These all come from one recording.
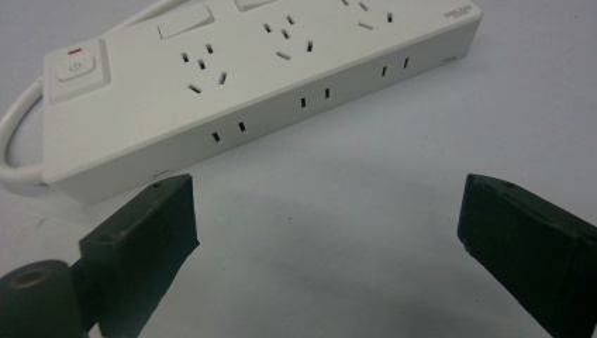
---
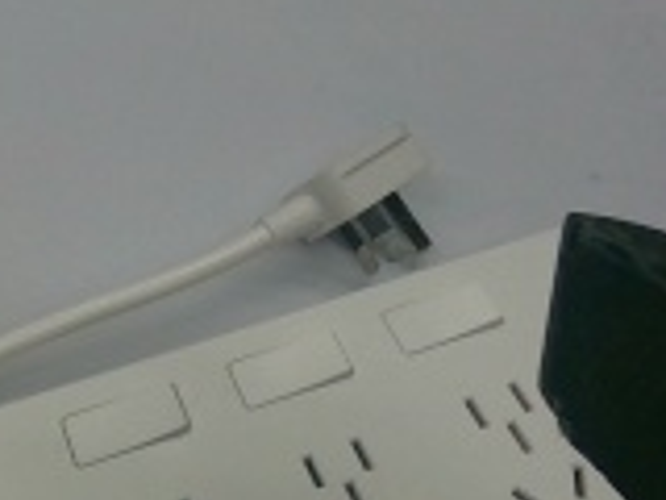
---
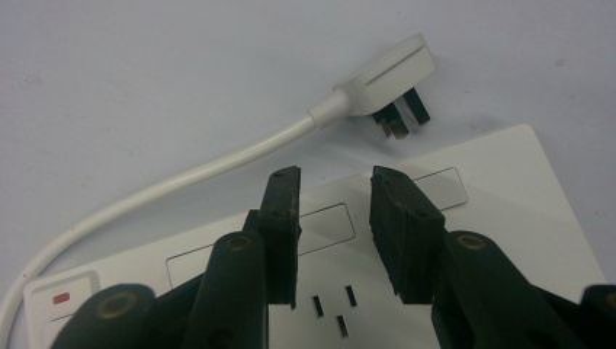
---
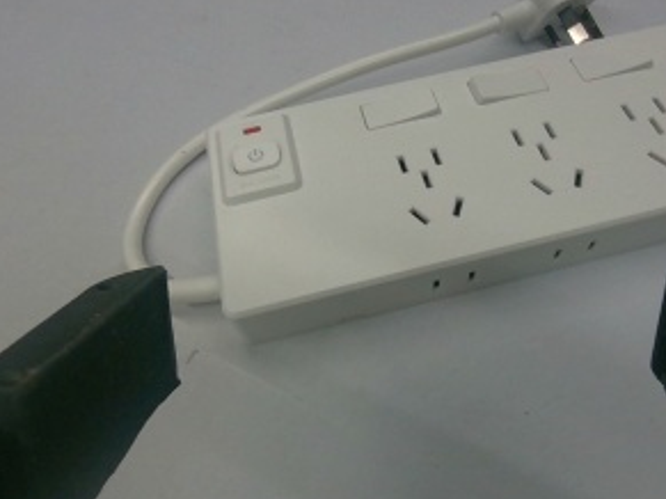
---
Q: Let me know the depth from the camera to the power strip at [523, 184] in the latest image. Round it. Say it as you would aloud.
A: Seven inches
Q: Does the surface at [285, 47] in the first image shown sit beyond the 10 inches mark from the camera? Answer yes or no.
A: No
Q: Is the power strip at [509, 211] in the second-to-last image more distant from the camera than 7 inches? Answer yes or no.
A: No
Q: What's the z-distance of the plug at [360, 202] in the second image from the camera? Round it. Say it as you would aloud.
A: Ten inches
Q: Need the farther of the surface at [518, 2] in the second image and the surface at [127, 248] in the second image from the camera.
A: The surface at [518, 2] in the second image
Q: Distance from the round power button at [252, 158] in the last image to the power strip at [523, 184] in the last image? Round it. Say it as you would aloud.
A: Four inches
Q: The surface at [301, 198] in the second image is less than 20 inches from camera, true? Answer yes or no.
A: Yes
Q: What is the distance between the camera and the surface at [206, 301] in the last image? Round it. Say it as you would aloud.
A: Seven inches
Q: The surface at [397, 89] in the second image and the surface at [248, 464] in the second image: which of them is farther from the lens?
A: The surface at [397, 89] in the second image
